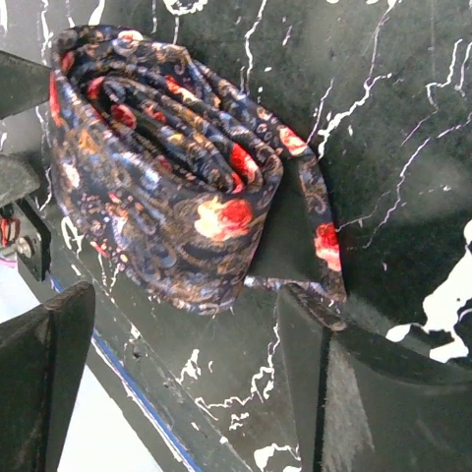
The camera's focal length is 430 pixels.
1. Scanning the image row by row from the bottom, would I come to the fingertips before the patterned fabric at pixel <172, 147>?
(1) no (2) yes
2
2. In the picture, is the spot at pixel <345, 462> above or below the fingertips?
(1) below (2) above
1
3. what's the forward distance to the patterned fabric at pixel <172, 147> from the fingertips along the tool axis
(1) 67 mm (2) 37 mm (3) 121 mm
2
